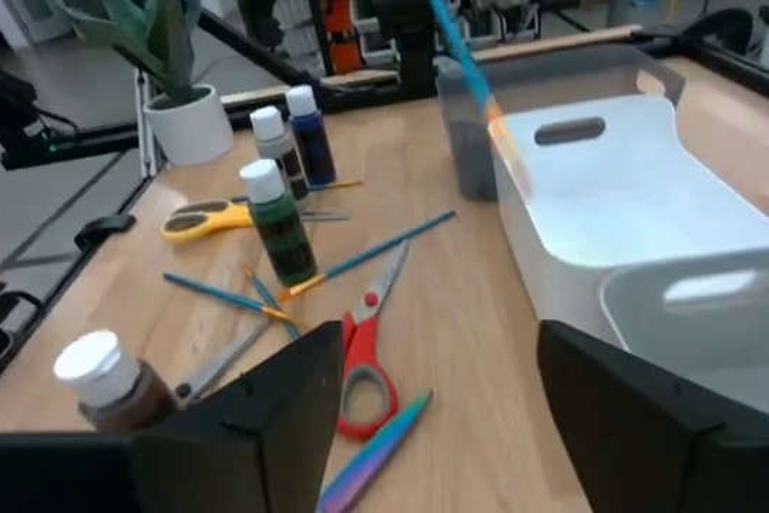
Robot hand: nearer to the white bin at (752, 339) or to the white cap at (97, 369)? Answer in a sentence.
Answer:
The hand is nearer to either the white bin at (752, 339) or the white cap at (97, 369), and that one is the white cap.
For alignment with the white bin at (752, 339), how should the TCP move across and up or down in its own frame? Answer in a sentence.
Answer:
The alignment correction needed for the white bin at (752, 339) in the gripper's frame is 18.0 centimetres right and 6.9 centimetres down.
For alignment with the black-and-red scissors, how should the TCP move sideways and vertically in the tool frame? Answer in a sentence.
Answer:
The gripper is lined up with the black-and-red scissors once it moves 2.8 centimetres left and 10.8 centimetres down.
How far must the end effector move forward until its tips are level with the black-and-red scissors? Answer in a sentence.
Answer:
The gripper's remaining advance to be level with the black-and-red scissors is 14.5 centimetres.
